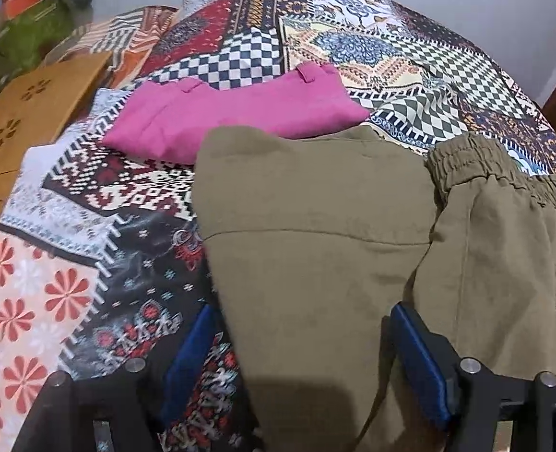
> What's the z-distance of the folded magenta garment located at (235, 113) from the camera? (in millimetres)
274 mm
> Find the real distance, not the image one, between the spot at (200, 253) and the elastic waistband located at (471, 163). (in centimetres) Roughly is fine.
19 cm
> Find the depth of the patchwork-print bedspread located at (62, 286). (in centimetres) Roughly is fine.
17 cm
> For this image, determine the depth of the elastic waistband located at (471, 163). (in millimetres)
156 mm
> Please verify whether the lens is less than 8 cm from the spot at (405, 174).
no
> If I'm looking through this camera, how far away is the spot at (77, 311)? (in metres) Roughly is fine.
0.17 m
